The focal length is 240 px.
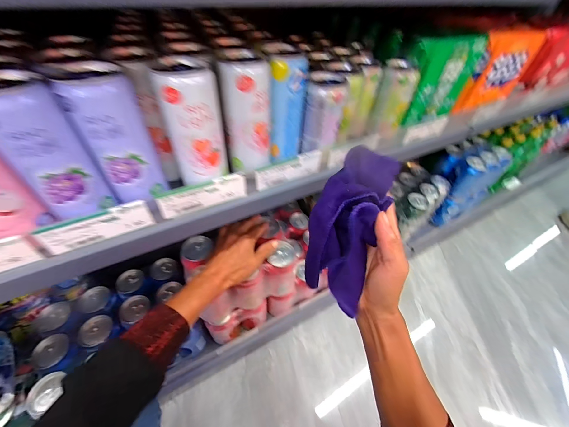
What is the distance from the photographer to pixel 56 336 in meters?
0.426

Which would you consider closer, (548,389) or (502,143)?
(548,389)

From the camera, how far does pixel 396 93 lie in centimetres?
38.1

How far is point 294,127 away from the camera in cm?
33.4

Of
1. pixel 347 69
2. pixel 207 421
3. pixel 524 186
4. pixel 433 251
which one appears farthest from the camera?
pixel 524 186

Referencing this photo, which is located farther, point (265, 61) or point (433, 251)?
point (433, 251)

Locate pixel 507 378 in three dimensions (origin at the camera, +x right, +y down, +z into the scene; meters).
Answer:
(0.600, 0.445, 0.652)

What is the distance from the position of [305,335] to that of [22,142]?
688 mm

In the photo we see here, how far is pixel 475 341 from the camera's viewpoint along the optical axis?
708 millimetres

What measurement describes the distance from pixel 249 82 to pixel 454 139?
47.9 centimetres

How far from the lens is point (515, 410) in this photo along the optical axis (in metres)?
0.610

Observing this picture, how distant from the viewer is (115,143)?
0.741 ft

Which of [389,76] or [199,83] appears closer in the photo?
[199,83]

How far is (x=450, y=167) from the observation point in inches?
28.06

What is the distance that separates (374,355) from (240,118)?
1.045ft

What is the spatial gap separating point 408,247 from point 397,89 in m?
0.520

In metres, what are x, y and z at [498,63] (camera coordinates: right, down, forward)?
(0.415, -0.290, 0.469)

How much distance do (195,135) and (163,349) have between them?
9.61 inches

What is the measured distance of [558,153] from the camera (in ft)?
3.898

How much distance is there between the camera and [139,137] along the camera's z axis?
242mm

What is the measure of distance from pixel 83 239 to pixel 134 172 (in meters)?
0.087

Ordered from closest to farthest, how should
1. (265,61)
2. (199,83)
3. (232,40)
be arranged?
(199,83), (265,61), (232,40)

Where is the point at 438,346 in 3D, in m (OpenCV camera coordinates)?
(0.437, 0.377, 0.685)
